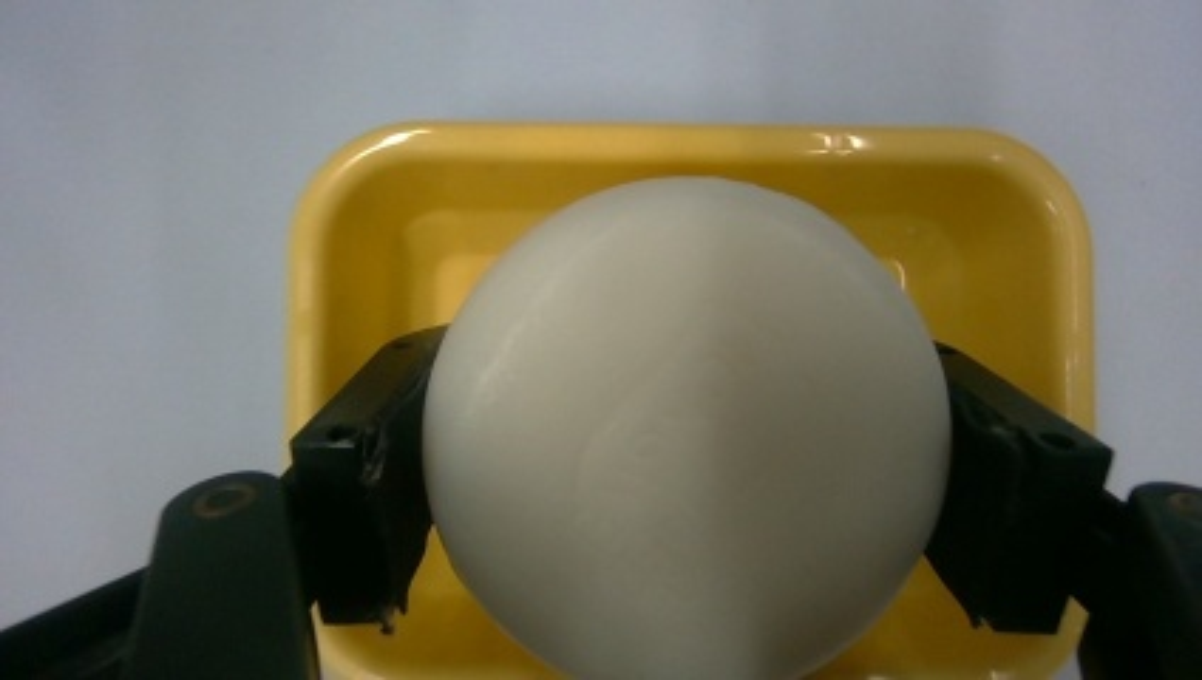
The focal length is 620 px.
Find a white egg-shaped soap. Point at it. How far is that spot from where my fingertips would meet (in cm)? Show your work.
Where the fingertips would meet: at (648, 375), depth ~ 11.2 cm
White egg-shaped soap: at (690, 432), depth ~ 6.0 cm
Forward = object depth - fingertip depth = 6.0 - 11.2 = -5.2 cm
Right of the fingertips ~ 0.0 cm
Down from the fingertips ~ 0.2 cm
Straight-line distance = sqrt(forward**2 + right**2 + down**2) = sqrt((-5.2)**2 + 0.0**2 + 0.2**2) = 5.2 cm
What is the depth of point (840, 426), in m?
0.061
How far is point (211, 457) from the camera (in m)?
0.132
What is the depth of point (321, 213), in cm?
9.9
